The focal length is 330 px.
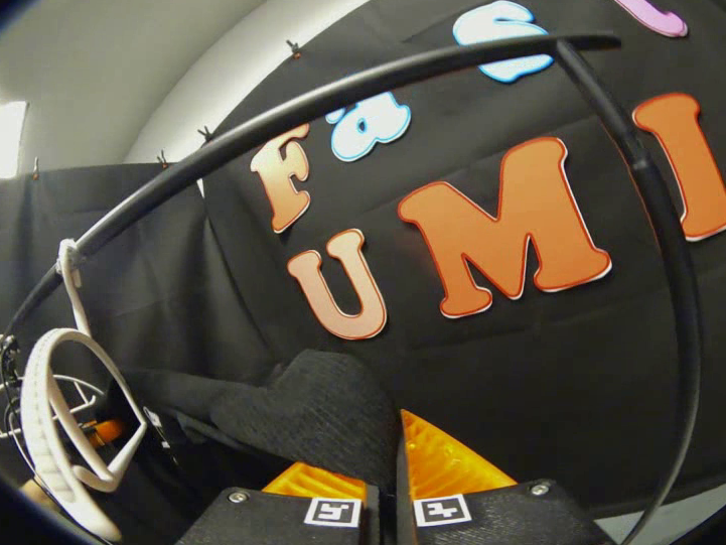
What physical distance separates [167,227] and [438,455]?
1334 mm

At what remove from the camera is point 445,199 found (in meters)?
0.649

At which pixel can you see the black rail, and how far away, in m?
(299,117), 0.163 m

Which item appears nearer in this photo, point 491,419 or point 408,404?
point 491,419

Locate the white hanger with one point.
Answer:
(61, 424)

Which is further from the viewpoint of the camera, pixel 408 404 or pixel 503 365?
pixel 408 404

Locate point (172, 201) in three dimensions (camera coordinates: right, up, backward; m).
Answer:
(-0.819, 0.329, -1.172)

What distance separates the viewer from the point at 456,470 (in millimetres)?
87

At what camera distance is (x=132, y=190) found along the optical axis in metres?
1.034

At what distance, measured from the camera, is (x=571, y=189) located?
50.0 centimetres

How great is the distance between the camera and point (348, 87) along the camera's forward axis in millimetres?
154

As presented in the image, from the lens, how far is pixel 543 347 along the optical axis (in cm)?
60.0

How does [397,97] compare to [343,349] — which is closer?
[397,97]

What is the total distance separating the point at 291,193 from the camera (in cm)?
91.1

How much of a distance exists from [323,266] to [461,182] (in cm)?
45.7

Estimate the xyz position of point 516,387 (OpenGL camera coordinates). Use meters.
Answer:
(0.356, -0.313, -0.654)

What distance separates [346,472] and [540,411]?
75.8 cm

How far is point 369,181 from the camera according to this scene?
75.0cm

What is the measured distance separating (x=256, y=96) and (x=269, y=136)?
42.35 inches
